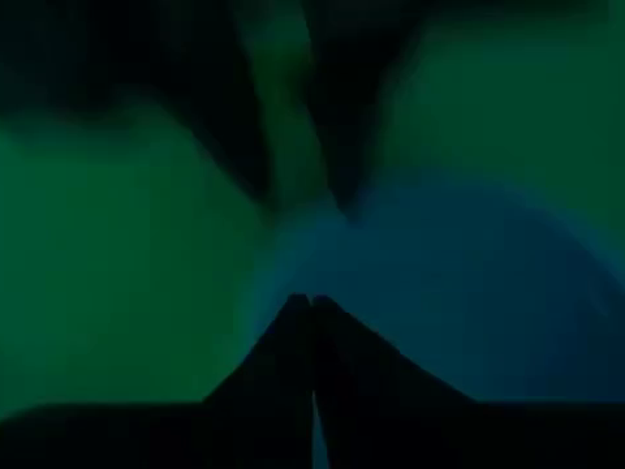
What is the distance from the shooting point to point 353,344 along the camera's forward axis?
75 mm

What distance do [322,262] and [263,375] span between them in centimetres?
16.5

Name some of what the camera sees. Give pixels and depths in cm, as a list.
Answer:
- bowl (483, 313): 22.6 cm

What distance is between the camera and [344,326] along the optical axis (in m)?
0.083

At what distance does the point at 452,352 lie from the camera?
23.2 centimetres

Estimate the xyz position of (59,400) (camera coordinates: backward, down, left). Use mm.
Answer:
(-240, 100, 153)

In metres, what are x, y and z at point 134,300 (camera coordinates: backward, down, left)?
(-0.230, 0.037, 0.101)

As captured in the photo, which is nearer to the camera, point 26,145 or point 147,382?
point 26,145

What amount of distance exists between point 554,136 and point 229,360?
0.211m

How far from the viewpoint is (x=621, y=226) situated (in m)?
0.236

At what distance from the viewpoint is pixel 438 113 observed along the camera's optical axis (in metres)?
0.220

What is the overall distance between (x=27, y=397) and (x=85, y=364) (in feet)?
0.144

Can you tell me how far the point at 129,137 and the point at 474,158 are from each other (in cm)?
18.0

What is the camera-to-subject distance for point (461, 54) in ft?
0.703

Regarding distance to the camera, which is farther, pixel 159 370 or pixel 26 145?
pixel 159 370

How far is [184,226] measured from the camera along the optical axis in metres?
0.224

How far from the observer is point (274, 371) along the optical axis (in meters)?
0.064
